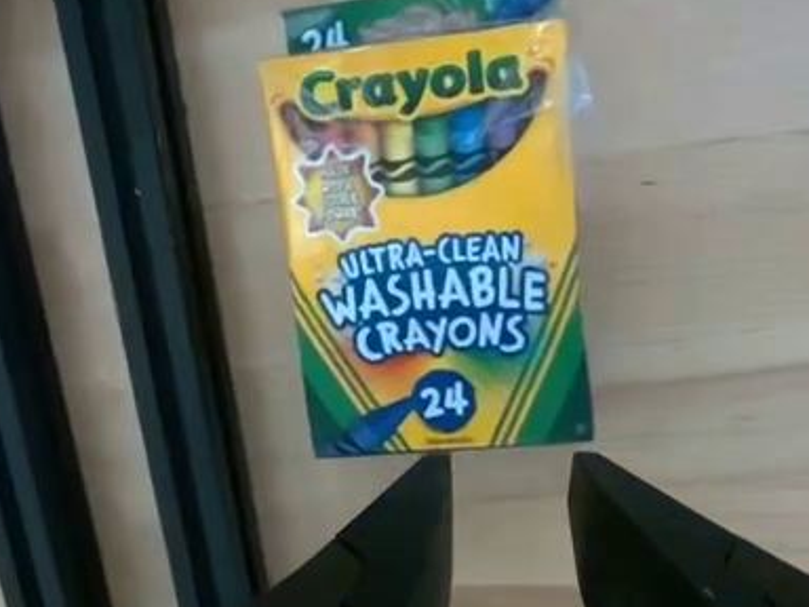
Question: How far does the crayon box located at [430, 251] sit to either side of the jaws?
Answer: 1.4 centimeters to the left

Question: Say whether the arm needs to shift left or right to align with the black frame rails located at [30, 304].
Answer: left

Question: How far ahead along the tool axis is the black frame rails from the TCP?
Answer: 10.1 centimeters

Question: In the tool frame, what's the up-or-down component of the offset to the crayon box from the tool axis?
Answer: 2.7 centimeters up

